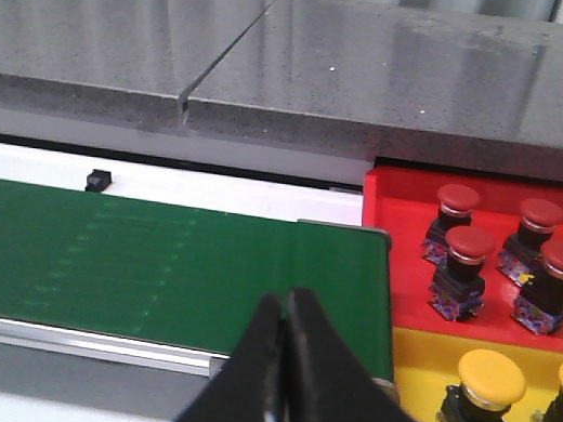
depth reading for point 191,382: 394 millimeters.
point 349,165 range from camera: 614 millimeters.
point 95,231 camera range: 419 millimeters.
